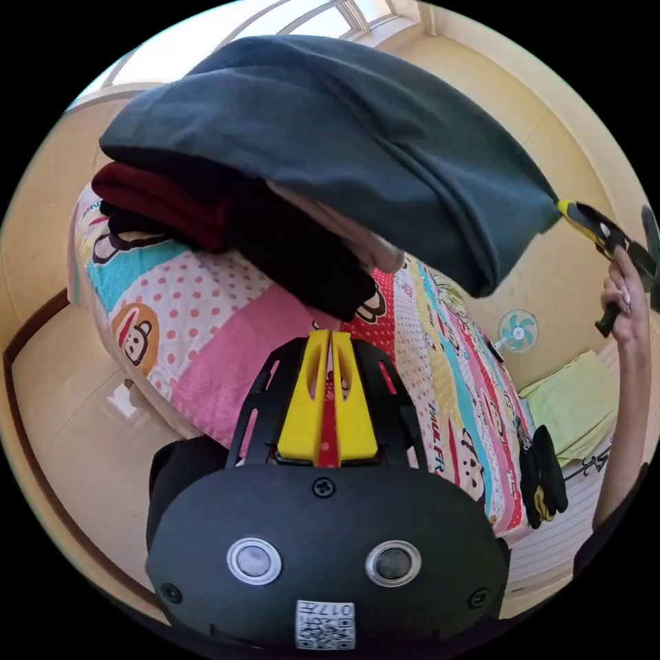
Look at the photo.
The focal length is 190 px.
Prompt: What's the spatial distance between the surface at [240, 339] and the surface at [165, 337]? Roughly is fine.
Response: 3 in

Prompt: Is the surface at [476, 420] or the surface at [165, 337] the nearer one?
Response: the surface at [165, 337]

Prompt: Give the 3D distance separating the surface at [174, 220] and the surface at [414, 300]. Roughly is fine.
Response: 28 in

